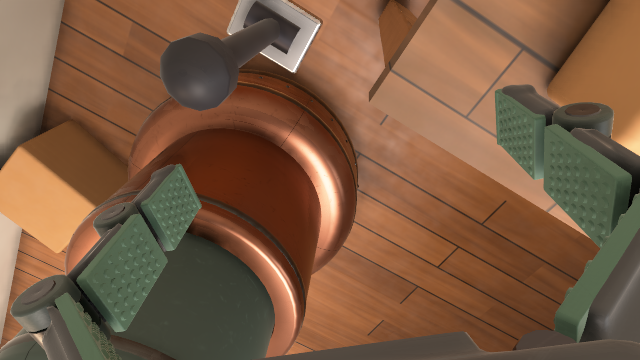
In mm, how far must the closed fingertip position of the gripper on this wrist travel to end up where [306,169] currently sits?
584

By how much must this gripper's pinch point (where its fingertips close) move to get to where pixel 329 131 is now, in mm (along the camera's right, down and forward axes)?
(13, -86, 598)

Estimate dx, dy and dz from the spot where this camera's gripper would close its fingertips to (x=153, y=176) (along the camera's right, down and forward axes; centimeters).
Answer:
(-8.0, 1.0, -0.2)

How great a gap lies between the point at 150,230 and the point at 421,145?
82.6 centimetres

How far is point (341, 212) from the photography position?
2.626 ft

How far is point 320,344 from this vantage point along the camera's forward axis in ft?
4.276

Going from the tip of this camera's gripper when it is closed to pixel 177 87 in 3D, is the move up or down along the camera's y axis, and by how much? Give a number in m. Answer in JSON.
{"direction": "up", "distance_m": 0.024}

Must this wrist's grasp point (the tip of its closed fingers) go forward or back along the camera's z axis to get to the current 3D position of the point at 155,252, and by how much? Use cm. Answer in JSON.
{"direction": "back", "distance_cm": 2.6}

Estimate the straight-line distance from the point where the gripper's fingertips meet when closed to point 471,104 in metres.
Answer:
0.166

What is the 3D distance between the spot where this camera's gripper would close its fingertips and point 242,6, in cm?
16.5

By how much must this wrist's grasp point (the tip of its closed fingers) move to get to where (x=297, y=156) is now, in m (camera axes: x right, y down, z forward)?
(-0.050, -0.034, 0.571)

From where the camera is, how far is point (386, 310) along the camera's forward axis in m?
1.190

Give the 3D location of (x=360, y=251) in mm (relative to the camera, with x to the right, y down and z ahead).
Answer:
(116, 205, 1089)

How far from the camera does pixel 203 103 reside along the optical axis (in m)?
0.154

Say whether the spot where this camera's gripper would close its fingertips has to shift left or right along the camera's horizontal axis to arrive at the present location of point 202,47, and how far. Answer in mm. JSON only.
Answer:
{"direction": "left", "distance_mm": 51}

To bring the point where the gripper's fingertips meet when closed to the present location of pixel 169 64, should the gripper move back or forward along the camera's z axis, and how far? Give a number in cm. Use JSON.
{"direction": "back", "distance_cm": 2.5}

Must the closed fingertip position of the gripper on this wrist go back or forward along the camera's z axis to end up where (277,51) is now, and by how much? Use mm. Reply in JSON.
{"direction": "forward", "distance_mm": 115}

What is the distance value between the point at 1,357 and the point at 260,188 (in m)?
0.353

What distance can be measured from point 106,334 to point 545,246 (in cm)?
111.8

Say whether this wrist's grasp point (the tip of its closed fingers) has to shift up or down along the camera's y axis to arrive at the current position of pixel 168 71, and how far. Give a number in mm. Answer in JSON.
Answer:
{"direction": "up", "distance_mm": 30}
